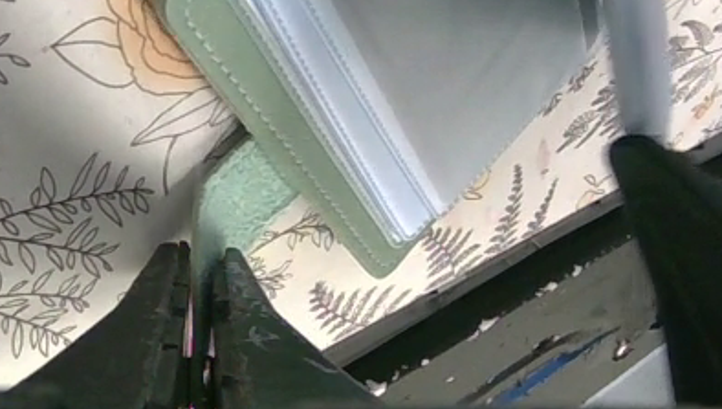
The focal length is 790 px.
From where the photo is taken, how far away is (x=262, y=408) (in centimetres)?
7.5

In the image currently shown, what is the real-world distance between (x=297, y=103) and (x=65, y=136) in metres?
0.041

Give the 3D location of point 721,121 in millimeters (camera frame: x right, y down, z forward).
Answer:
(135, -32, 331)

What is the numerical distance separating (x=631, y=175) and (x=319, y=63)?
0.058 meters

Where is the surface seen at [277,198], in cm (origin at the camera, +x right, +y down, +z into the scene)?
(-1.7, -0.1, 15.8)

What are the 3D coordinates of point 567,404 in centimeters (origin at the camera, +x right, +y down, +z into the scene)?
(9.5, 9.5, 40.6)

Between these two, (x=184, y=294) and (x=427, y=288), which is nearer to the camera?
(x=184, y=294)

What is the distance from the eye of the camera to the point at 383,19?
0.459 feet

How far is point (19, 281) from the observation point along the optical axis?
4.92 inches

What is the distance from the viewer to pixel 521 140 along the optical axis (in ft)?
0.733

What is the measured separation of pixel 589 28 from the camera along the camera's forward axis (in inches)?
7.49

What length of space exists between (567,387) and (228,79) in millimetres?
310

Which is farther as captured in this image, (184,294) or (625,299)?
(625,299)

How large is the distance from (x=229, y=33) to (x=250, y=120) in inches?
0.71

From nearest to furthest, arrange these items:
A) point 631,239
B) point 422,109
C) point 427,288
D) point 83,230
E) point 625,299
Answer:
point 83,230 → point 422,109 → point 427,288 → point 631,239 → point 625,299

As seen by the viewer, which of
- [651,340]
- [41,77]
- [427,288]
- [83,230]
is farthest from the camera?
[651,340]

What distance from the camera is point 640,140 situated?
148 millimetres

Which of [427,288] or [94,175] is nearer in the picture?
[94,175]

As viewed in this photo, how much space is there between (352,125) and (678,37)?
0.489ft

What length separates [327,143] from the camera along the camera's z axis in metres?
0.147

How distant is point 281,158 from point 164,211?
2.4cm

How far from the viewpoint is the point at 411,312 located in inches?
9.40

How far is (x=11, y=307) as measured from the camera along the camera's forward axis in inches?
5.01
